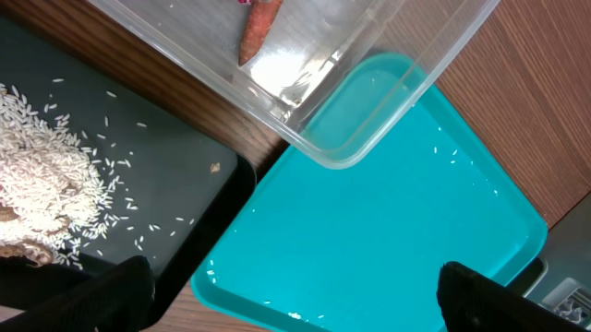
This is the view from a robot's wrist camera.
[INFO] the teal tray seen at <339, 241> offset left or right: Right 4.8 cm
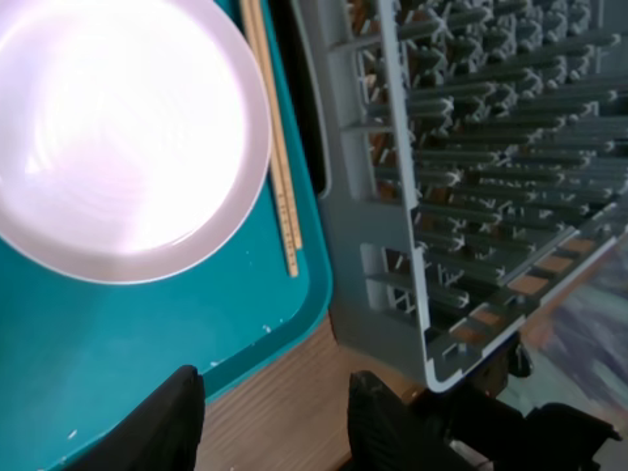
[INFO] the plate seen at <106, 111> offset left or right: Left 10.3 cm
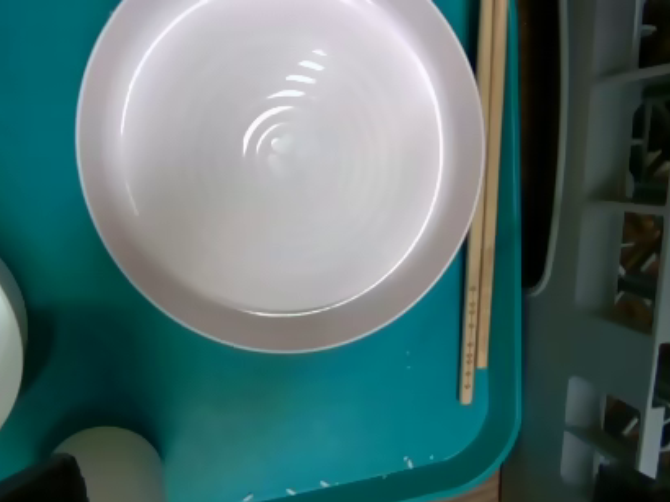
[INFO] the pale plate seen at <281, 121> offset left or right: Left 2.7 cm
